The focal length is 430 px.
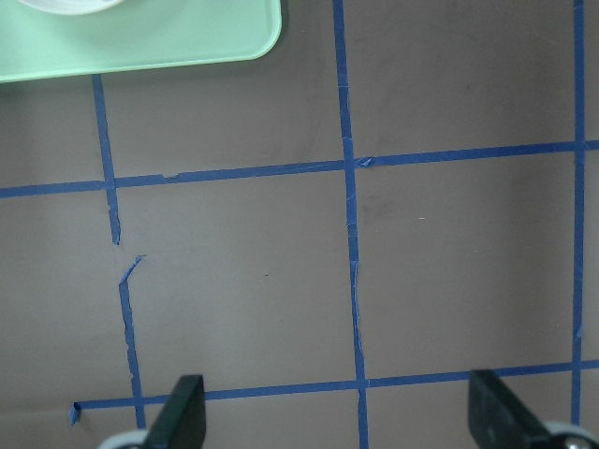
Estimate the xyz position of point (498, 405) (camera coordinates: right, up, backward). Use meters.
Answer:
(0.056, -0.051, -0.123)

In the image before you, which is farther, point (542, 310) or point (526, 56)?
point (542, 310)

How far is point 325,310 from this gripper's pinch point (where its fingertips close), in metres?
0.304

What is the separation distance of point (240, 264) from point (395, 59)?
10.19 inches

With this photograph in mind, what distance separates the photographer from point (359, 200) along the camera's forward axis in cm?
44.7

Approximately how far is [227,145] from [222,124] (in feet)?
0.069

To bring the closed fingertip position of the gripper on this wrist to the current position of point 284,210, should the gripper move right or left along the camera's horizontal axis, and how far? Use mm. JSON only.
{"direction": "left", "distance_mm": 29}

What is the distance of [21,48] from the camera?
0.419 meters

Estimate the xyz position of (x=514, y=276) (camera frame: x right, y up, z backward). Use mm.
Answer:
(226, -54, -460)

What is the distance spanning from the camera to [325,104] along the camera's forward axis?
1.420 feet

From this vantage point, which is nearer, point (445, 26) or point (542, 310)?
point (445, 26)

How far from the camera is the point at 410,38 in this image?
42.5cm

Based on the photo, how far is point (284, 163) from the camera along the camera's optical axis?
1.445ft

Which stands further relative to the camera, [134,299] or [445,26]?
[134,299]

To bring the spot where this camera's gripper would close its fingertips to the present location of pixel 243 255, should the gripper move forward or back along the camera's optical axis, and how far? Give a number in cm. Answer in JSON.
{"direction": "forward", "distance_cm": 29.3}

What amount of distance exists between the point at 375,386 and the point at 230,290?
191 mm

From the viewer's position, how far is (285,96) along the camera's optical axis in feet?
1.415

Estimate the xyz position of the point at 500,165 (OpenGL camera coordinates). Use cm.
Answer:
(20.4, 6.2, -44.4)

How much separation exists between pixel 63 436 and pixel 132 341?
13.7cm

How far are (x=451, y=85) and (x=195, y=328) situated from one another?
36.4 centimetres

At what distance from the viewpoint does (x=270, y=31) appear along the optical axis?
16.48 inches

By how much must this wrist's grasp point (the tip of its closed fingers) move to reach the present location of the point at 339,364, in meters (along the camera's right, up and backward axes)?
(0.030, -0.092, -0.311)

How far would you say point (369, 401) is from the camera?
1.570 feet

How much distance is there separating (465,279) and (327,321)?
0.153m

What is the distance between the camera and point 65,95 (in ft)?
1.405
